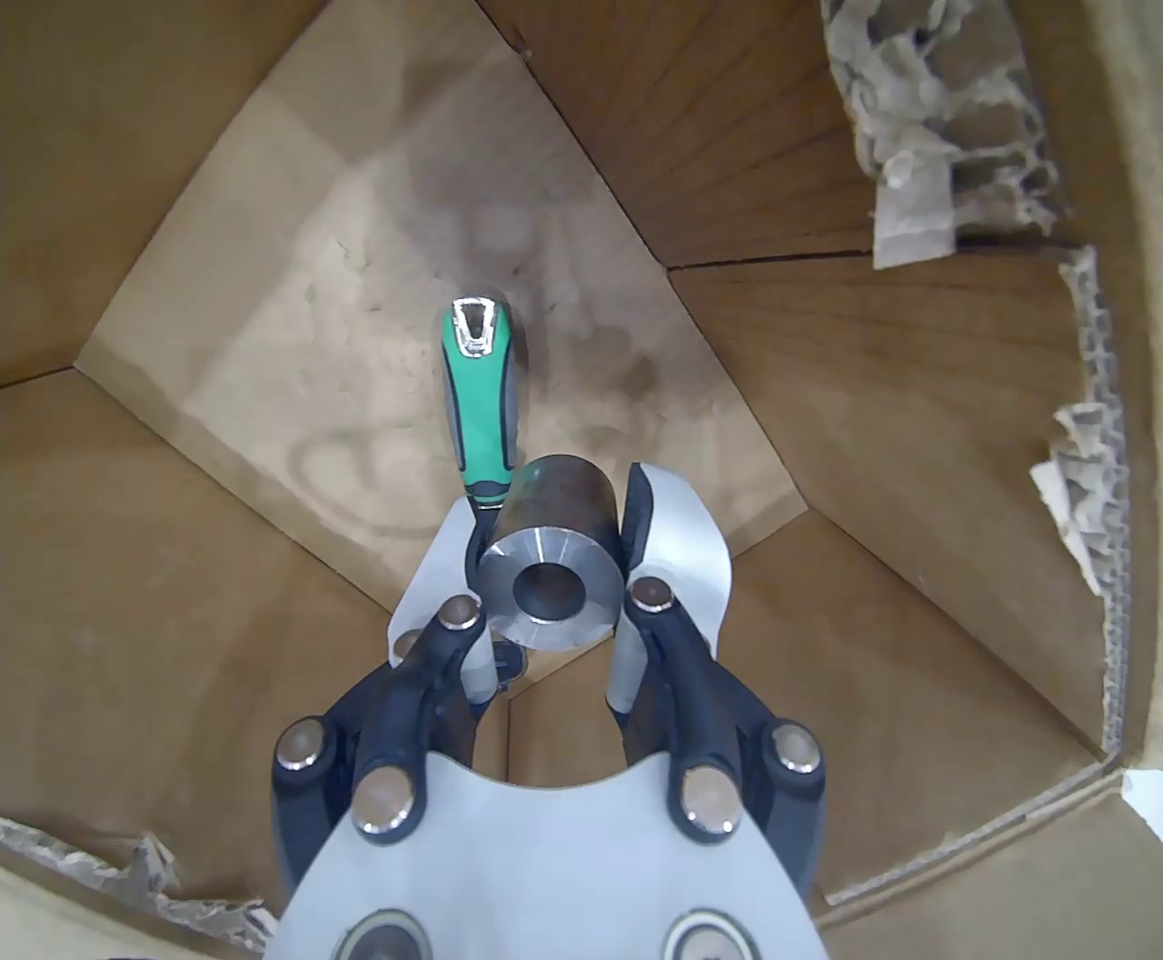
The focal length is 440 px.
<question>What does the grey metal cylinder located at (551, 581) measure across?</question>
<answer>Around 1.3 inches.</answer>
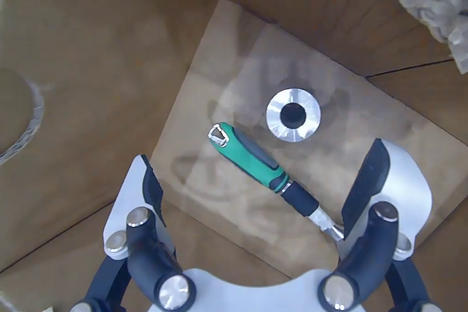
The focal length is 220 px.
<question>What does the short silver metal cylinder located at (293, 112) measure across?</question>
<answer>Around 1.6 inches.</answer>
